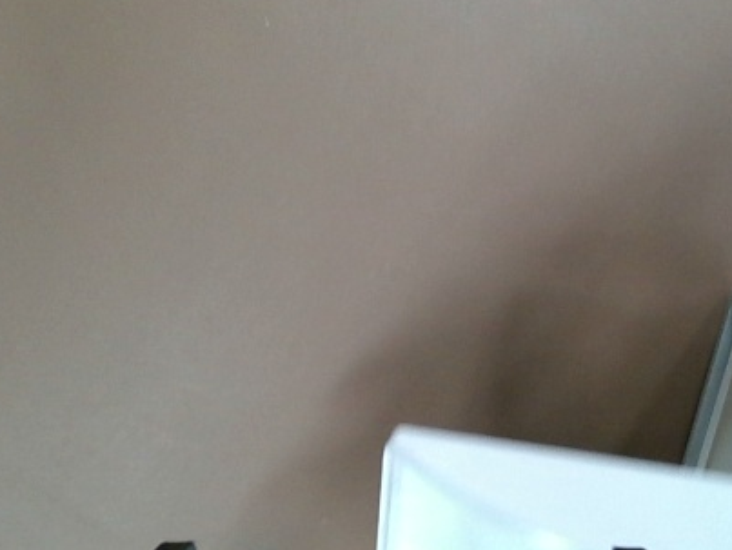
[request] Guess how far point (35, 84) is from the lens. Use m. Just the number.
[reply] 0.481
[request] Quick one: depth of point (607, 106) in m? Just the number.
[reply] 0.404
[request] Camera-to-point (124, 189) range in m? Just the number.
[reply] 0.491
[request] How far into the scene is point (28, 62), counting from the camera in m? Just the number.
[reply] 0.477
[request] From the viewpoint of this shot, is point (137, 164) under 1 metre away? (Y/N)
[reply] Y
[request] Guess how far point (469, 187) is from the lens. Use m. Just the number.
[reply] 0.438
